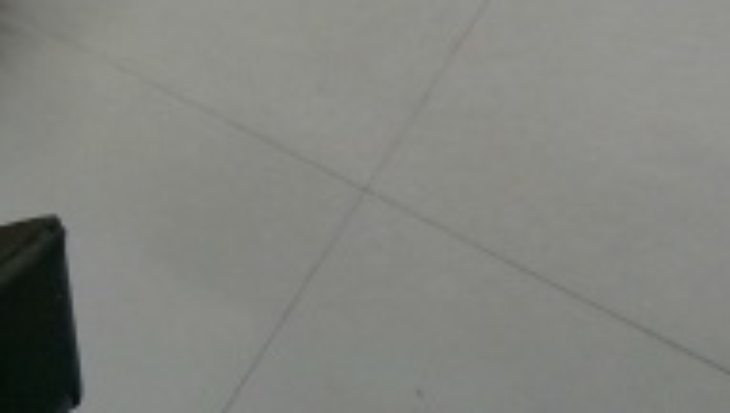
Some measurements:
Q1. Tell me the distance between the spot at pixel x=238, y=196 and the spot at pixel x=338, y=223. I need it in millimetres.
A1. 26 millimetres

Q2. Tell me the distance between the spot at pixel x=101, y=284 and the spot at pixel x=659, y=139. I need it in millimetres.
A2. 137 millimetres

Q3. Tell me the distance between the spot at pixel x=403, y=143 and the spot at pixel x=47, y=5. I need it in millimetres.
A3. 111 millimetres

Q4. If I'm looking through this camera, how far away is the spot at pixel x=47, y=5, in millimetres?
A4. 235 millimetres

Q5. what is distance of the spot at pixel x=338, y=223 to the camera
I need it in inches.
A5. 7.8 inches

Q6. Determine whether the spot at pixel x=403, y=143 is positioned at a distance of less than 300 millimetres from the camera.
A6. Yes

